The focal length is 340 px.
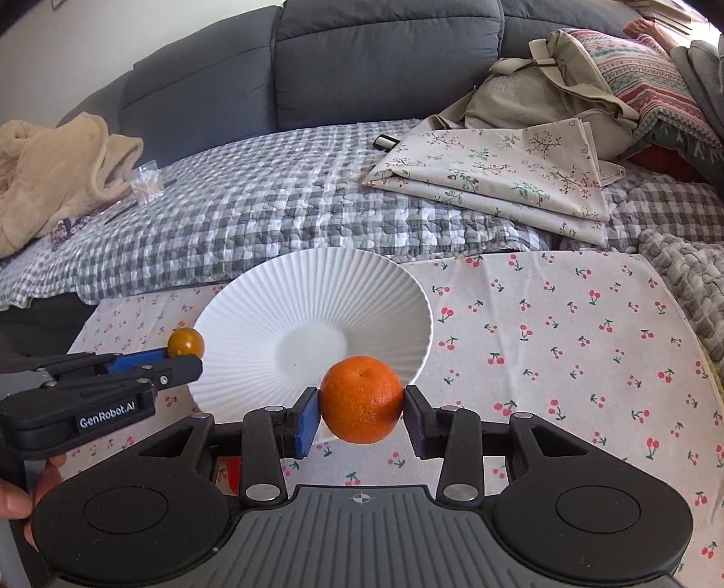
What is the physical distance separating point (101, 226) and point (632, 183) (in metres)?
1.024

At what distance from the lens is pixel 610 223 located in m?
0.319

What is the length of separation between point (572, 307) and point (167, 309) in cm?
48.0

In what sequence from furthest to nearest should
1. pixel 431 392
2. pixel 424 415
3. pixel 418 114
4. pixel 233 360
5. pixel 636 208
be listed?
pixel 418 114
pixel 636 208
pixel 233 360
pixel 431 392
pixel 424 415

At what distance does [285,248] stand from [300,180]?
0.442 feet

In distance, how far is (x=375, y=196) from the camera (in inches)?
15.67

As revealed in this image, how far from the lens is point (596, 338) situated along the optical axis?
0.252m

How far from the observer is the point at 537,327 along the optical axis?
28.1 centimetres

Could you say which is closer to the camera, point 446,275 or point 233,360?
point 233,360

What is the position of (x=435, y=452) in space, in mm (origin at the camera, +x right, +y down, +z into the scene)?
(22, 42, 95)

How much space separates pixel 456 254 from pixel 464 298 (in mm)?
55

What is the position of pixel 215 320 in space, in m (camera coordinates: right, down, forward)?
(-0.144, 0.006, 0.307)

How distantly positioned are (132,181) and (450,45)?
2.480 feet

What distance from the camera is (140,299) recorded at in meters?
0.432

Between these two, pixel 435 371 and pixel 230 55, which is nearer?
pixel 435 371

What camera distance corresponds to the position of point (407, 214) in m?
0.376

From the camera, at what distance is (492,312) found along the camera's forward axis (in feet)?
1.001

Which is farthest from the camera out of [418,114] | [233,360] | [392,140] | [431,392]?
[418,114]

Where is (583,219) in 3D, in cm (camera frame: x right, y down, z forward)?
(25.9, -11.1, 32.4)

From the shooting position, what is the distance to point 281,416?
0.322ft

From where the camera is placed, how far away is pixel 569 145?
1.195 feet

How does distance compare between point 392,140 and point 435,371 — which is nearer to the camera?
point 435,371

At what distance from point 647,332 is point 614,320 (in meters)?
0.038
